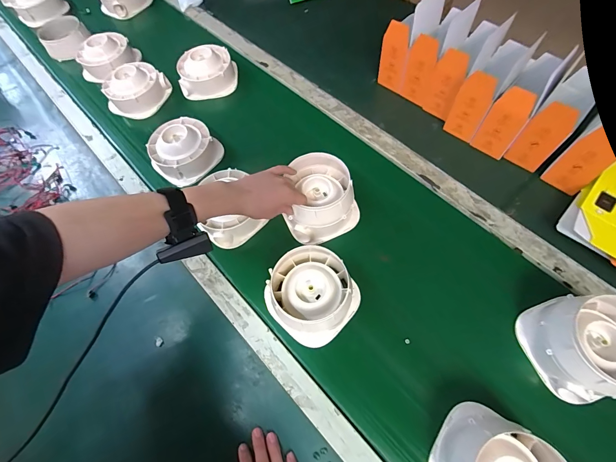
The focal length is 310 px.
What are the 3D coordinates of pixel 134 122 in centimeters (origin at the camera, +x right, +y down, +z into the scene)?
(-41.6, -26.1, 74.4)

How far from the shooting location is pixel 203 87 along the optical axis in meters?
0.737

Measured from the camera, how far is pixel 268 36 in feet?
2.808

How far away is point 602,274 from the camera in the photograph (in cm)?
50.4

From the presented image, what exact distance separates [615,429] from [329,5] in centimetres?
107.3

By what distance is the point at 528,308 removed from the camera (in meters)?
0.500

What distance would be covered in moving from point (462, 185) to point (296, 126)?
1.187 feet

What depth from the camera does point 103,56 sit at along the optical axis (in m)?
0.781

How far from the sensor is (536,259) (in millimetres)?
527

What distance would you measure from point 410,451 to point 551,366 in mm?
234

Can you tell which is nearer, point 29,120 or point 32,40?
point 29,120

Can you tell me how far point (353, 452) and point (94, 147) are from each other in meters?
0.788

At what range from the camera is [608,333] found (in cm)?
43.1

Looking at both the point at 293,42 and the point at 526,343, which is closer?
the point at 526,343

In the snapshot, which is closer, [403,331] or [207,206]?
[207,206]

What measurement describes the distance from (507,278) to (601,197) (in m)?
0.198

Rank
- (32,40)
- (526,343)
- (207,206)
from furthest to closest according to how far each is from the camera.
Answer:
(32,40), (526,343), (207,206)

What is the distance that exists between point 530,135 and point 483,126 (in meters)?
0.078

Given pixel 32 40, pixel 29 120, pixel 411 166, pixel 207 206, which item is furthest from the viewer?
pixel 32 40

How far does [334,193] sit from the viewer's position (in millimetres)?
549

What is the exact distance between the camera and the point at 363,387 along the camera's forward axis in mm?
464

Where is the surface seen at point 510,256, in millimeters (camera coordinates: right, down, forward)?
(351, 45, 539)

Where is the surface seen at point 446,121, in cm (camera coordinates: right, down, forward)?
(28.7, -22.6, 64.4)
